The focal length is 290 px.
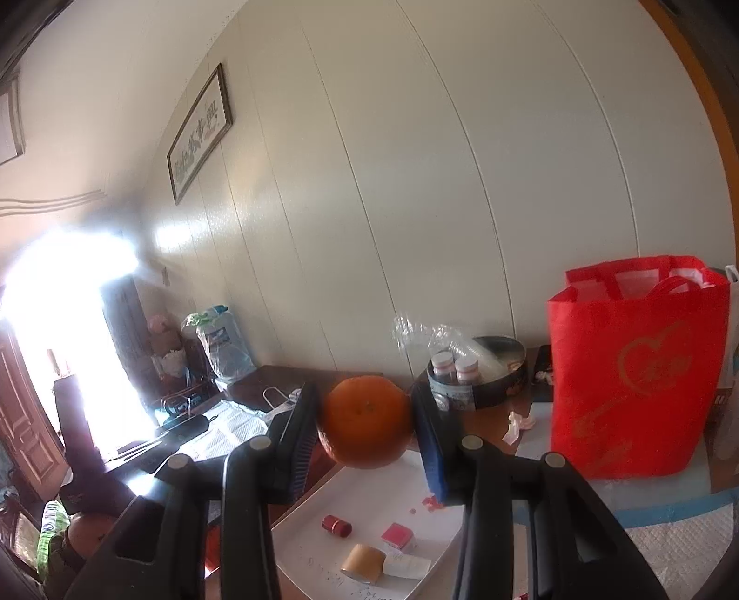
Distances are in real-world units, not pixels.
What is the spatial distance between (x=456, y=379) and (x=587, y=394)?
1.210 feet

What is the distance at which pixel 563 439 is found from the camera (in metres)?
0.29

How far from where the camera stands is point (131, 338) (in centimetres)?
248.2

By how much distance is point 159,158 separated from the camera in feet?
6.21

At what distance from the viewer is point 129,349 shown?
2.43m

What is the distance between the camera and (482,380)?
583mm

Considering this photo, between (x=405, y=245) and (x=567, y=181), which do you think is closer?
(x=567, y=181)

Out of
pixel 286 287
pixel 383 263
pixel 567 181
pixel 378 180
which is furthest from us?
pixel 286 287

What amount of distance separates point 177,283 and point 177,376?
3.132 feet

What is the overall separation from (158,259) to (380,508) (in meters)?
3.32

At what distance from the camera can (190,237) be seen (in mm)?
1806

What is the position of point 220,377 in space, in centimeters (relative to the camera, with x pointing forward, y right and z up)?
(156.5, -92.5, -47.9)

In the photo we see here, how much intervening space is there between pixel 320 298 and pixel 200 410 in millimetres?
802

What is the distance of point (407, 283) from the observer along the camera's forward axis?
90.4 centimetres

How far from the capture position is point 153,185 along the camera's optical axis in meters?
2.14

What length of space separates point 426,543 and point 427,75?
104.6 centimetres

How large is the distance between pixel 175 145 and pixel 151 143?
2.276 feet

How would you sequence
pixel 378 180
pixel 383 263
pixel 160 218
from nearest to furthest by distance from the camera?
pixel 378 180 → pixel 383 263 → pixel 160 218

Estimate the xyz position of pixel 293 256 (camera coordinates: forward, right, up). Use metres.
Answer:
(1.178, -0.320, 0.188)

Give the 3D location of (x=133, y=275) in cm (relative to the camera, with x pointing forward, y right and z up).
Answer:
(272.4, -300.2, 34.7)

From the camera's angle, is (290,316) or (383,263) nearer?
(383,263)

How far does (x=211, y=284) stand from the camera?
1775mm

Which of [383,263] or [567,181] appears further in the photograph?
[383,263]
